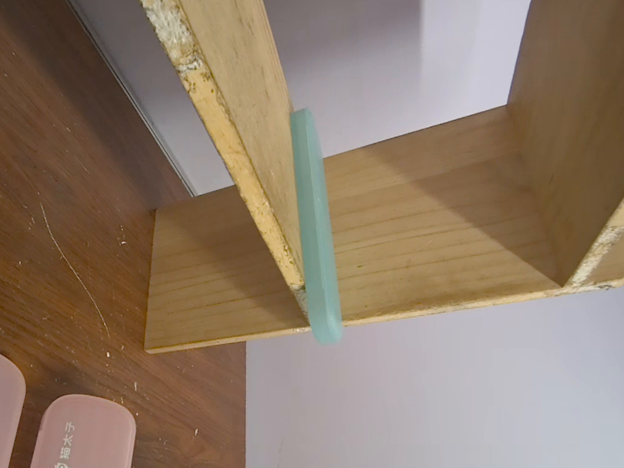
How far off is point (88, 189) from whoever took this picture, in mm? 417 mm
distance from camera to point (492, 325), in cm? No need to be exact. 82 cm
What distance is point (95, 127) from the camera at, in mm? 457 mm
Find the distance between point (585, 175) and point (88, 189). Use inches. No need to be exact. 17 in
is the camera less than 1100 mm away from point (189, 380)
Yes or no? yes
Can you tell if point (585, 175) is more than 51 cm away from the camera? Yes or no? no
